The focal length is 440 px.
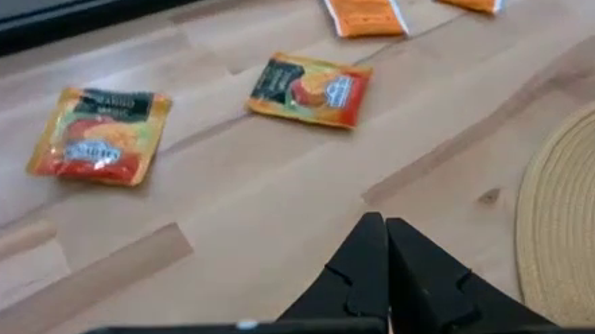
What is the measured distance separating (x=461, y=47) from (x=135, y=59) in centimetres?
25.8

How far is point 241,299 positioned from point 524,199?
7.09 inches

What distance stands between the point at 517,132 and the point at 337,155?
0.13 m

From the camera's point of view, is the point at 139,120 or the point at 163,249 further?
the point at 139,120

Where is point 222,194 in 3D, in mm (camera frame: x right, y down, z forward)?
(-43, 16, 262)

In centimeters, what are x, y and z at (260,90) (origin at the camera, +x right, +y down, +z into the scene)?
(-2.5, -5.4, 31.1)

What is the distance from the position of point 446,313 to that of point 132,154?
246 mm

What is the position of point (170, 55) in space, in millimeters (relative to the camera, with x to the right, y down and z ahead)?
(-93, -83, 336)

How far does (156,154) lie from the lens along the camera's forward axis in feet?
0.92

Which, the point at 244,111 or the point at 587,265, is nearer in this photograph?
the point at 587,265

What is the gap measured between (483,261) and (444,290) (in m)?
0.19

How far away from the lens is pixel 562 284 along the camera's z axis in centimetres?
22.7

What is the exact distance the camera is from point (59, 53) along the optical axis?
1.089ft

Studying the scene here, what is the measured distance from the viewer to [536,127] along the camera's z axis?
0.30m

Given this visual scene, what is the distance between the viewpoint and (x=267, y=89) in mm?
312

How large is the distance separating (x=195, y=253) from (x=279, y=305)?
0.05m

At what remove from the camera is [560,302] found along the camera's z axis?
221 mm

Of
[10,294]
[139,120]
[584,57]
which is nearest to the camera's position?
[10,294]

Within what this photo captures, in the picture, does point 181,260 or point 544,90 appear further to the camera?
point 544,90

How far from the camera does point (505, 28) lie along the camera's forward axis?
14.72 inches

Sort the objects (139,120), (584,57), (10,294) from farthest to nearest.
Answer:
(584,57), (139,120), (10,294)

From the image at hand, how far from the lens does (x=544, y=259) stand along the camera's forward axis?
0.775ft

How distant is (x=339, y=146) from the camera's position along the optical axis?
0.941 feet
